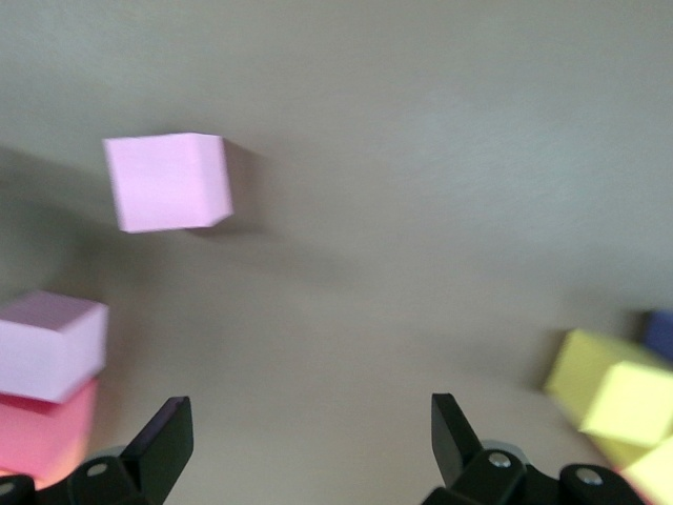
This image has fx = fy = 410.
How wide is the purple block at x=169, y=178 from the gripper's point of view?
About 0.082 m across.

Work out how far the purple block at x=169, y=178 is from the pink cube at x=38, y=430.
The distance is about 0.233 m.

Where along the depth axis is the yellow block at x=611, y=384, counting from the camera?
About 0.304 m.

